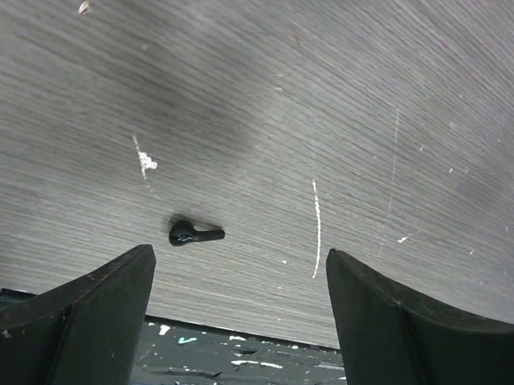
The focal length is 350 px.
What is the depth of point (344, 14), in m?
0.164
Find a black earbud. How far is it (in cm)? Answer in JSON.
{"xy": [183, 233], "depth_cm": 19.5}
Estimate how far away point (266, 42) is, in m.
0.161
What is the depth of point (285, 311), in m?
0.262
